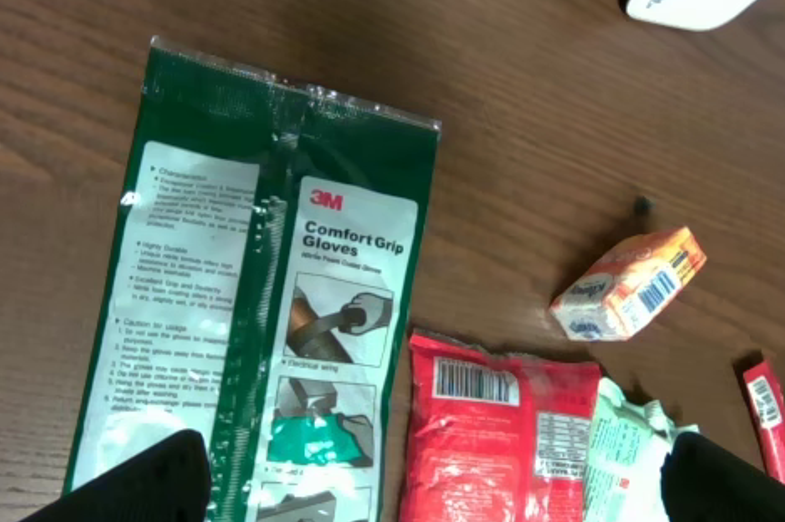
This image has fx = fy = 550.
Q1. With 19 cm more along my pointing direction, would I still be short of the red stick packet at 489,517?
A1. Nope.

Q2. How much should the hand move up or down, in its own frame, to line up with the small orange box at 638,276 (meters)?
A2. 0.054 m down.

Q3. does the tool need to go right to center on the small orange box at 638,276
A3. Yep.

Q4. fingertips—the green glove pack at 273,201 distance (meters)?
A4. About 0.186 m.

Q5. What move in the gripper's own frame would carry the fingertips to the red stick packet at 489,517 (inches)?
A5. 1.1 in to the right, then 5.8 in down, then 4.3 in forward.

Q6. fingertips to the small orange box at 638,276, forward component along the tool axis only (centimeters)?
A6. About 18.0 cm.

